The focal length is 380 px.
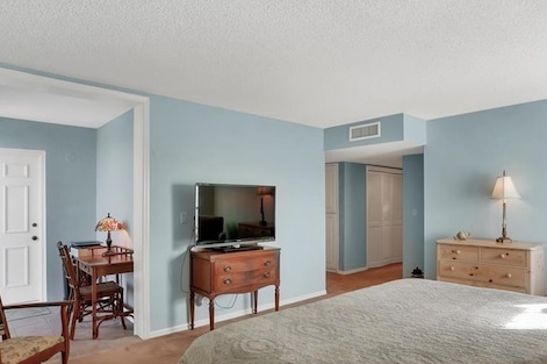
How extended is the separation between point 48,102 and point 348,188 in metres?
4.81

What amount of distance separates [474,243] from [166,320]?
326 centimetres

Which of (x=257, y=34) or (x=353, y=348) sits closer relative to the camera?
(x=353, y=348)

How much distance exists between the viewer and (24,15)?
7.40ft

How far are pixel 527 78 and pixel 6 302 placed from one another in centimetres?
638

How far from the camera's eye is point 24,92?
13.0 feet

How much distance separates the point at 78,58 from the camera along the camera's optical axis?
2.89 meters

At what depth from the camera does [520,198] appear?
12.9ft

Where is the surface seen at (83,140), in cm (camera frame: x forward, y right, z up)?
(551, -270, 58)

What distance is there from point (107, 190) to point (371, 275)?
4.55 meters

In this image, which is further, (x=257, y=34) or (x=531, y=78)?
(x=531, y=78)

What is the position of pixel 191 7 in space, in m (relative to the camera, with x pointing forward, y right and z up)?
(2.11, -0.44, 0.94)

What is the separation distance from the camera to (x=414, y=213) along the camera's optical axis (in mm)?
6113

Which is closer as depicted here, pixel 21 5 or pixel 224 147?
pixel 21 5

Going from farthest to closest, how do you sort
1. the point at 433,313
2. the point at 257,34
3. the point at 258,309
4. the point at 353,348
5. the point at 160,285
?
1. the point at 258,309
2. the point at 160,285
3. the point at 257,34
4. the point at 433,313
5. the point at 353,348

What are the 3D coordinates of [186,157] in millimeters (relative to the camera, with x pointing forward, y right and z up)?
(4016, -909, 250)

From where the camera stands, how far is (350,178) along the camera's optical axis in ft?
22.9

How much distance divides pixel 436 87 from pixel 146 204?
2.95 metres

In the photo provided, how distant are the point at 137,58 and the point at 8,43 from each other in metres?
0.80

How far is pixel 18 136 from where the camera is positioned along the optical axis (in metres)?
5.04

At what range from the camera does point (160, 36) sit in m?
2.48

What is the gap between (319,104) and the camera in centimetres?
407

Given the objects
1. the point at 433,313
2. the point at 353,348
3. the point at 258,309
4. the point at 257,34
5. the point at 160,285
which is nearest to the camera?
the point at 353,348
